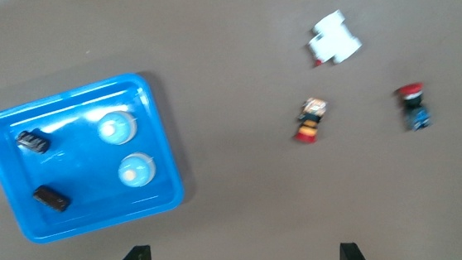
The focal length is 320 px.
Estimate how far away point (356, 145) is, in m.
0.61
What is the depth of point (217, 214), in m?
0.64
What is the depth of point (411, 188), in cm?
61.9
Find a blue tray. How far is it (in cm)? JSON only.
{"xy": [79, 165], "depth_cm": 62.4}
